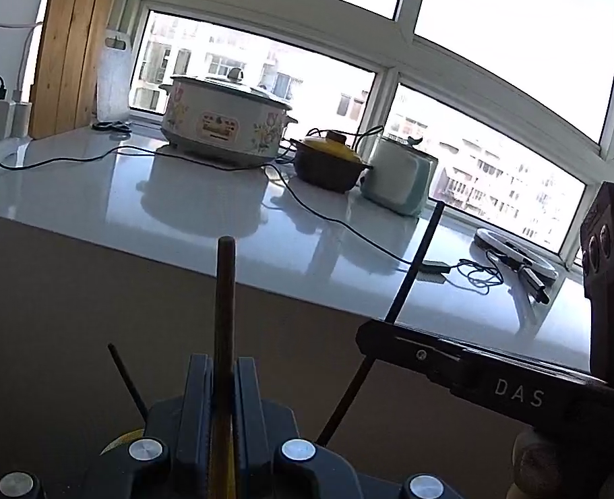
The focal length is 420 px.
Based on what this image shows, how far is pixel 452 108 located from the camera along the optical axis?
110.6cm

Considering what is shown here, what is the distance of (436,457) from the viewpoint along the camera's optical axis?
475mm

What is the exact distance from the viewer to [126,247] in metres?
0.341

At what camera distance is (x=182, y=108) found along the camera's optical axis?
750 millimetres

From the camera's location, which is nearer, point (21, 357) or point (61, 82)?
point (21, 357)

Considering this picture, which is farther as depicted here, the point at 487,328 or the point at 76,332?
the point at 487,328

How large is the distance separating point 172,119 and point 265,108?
0.187m

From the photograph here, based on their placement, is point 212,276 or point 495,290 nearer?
point 212,276

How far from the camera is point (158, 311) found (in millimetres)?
355

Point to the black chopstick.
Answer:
[415,269]

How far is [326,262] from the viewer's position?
1.579ft

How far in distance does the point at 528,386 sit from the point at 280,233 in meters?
0.419

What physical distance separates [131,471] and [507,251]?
0.971 metres

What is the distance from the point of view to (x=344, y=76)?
1.042 m

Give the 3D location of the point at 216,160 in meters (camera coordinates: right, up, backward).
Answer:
(-0.179, 0.180, -0.811)

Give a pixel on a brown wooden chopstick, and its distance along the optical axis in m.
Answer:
[224,310], 0.110 m

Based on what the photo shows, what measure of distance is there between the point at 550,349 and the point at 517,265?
39.4 cm

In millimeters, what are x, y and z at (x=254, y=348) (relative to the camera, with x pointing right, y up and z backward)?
(-48, -93, -380)

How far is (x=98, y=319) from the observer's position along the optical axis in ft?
1.145
